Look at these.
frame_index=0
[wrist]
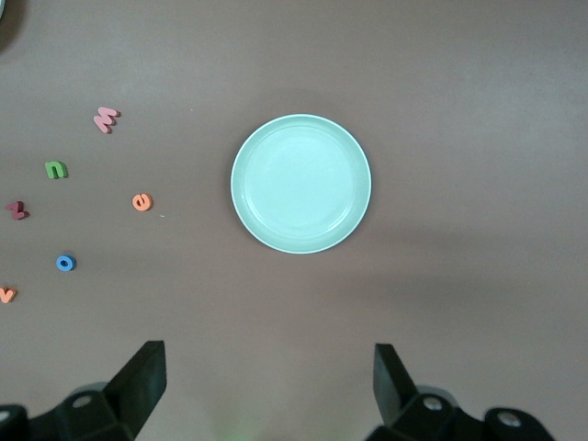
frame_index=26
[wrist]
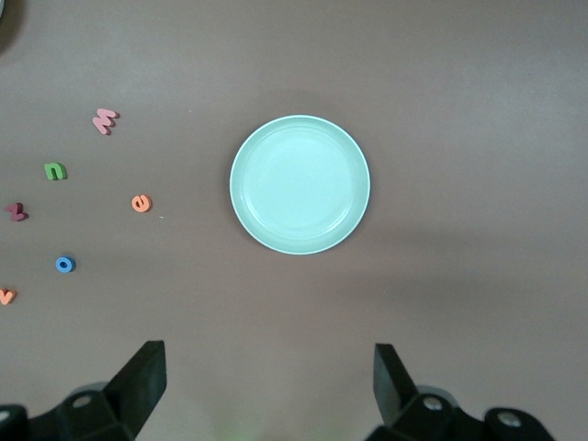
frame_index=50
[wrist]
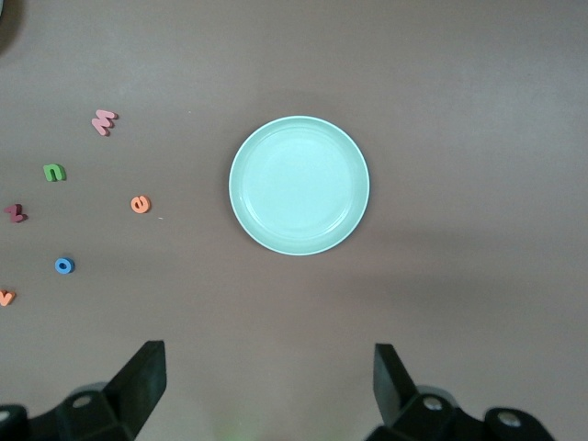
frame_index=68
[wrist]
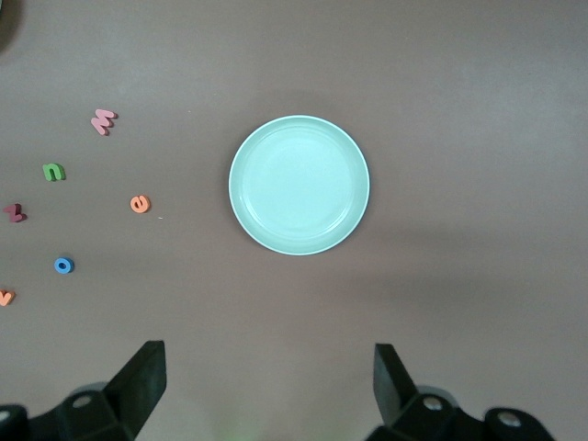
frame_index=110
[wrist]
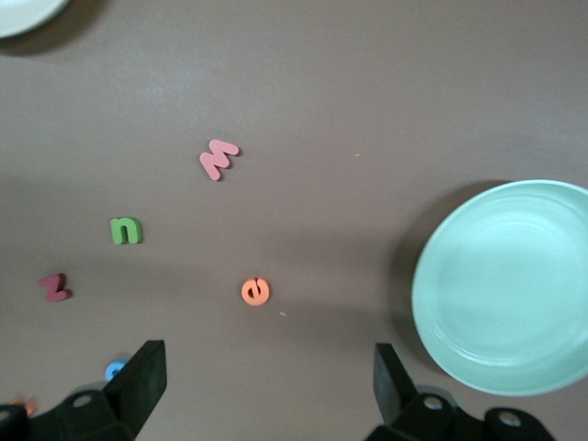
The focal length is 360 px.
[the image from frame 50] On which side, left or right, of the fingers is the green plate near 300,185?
right
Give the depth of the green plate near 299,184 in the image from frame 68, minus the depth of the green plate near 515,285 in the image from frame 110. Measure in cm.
19.2cm
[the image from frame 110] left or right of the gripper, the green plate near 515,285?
right
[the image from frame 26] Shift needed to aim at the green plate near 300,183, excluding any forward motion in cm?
right by 2.0cm; up by 7.4cm
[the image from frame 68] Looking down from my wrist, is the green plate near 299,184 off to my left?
no
